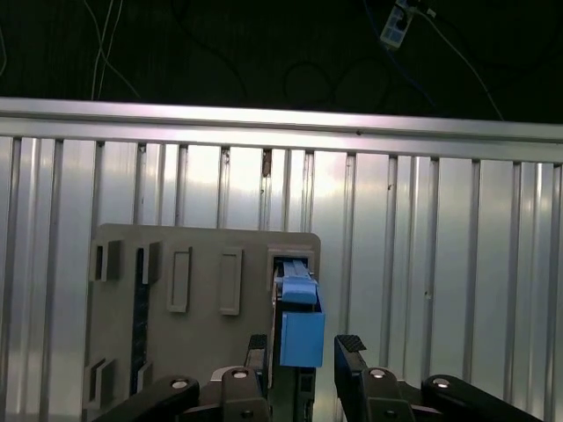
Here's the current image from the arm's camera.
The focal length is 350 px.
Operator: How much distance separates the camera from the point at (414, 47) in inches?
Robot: The range from the camera to the point at (414, 47) is 46.1 inches.
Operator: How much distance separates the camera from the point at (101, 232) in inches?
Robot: The range from the camera to the point at (101, 232) is 12.6 inches.
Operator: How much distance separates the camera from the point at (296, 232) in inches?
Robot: The range from the camera to the point at (296, 232) is 12.9 inches.
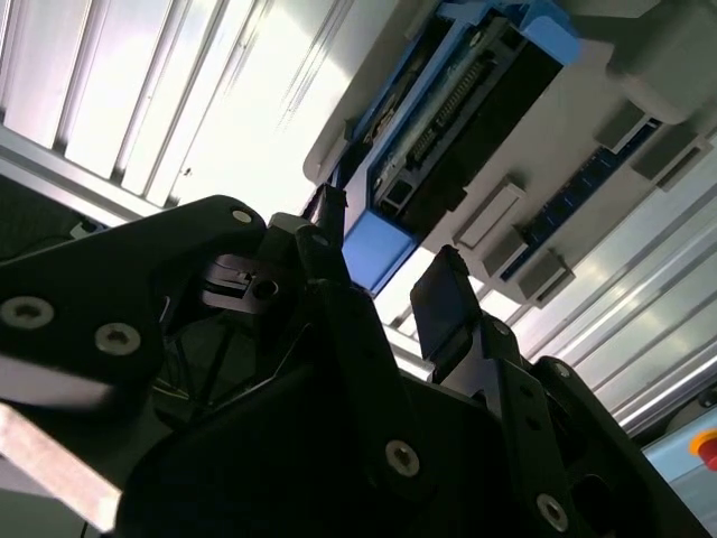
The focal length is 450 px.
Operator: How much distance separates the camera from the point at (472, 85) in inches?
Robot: The range from the camera to the point at (472, 85) is 5.2 inches.
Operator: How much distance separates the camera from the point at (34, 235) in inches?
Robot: The range from the camera to the point at (34, 235) is 49.8 inches.
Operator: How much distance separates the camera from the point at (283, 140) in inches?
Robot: The range from the camera to the point at (283, 140) is 11.6 inches.
